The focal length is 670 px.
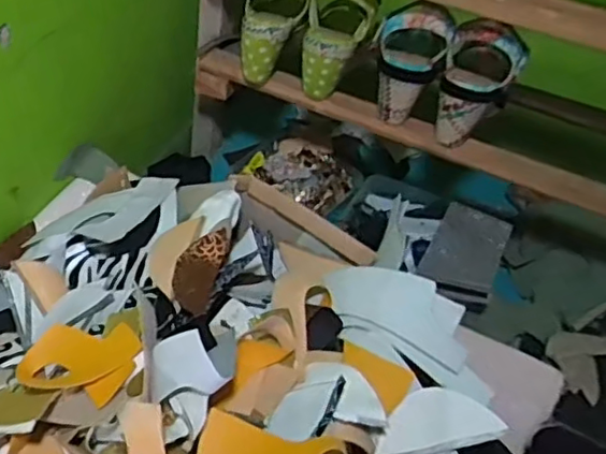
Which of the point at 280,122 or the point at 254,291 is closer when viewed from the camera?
the point at 254,291

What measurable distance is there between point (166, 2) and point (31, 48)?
29.1 centimetres

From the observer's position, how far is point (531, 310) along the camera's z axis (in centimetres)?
103.0

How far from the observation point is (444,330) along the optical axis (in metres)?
0.647

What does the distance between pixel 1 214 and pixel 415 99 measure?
51.6 cm

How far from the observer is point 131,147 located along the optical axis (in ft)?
3.288

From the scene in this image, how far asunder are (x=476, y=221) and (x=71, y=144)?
1.912 ft

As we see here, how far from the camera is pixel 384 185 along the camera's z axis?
1093 millimetres

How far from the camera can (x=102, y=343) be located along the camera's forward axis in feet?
2.084

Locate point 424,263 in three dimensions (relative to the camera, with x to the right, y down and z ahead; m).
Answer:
(0.162, 0.049, 0.986)

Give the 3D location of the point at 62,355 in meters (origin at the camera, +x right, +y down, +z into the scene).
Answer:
(-0.236, 0.128, 0.637)

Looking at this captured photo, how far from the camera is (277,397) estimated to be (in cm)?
60.8

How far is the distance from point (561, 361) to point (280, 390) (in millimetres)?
488

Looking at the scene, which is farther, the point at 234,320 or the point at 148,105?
the point at 148,105

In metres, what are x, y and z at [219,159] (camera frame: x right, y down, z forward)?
(-0.144, -0.117, 1.146)

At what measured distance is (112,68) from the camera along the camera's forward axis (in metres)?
0.855

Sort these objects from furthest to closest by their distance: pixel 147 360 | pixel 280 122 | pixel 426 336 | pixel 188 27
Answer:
pixel 280 122, pixel 188 27, pixel 426 336, pixel 147 360

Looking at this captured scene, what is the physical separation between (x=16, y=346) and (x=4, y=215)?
0.168 metres

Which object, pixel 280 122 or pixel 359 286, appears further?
pixel 280 122

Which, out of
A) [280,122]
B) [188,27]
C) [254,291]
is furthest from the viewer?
[280,122]

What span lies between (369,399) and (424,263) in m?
0.417

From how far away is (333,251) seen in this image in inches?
29.30

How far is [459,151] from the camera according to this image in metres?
0.874
